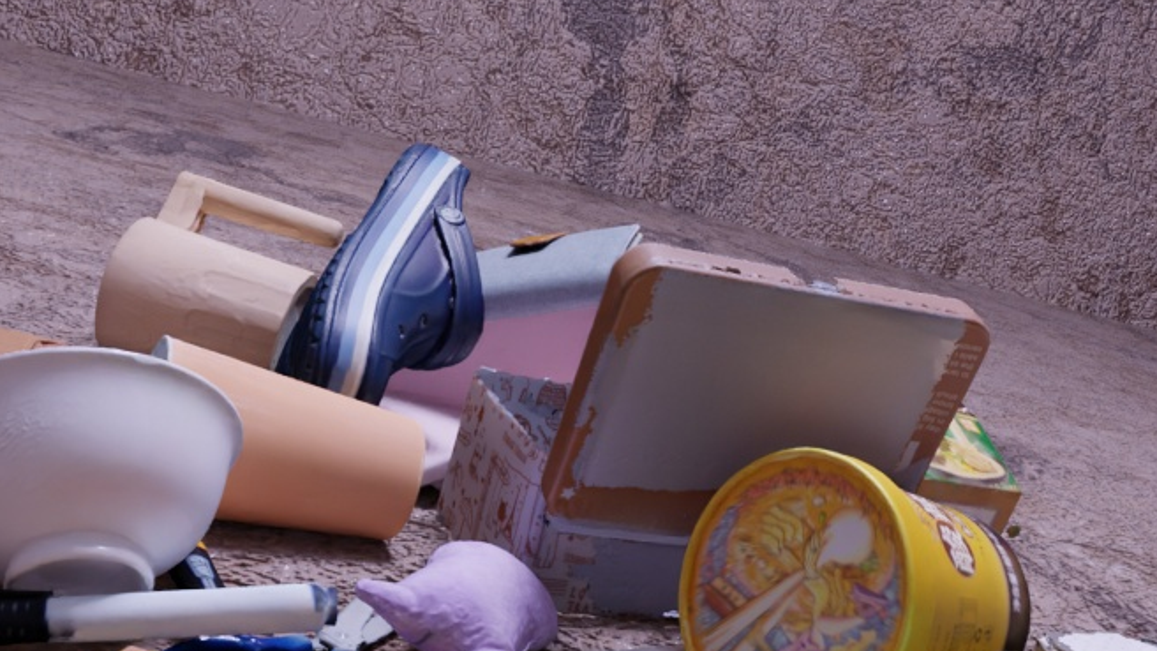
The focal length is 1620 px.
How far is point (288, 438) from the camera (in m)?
0.70
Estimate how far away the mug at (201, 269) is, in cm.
94.7
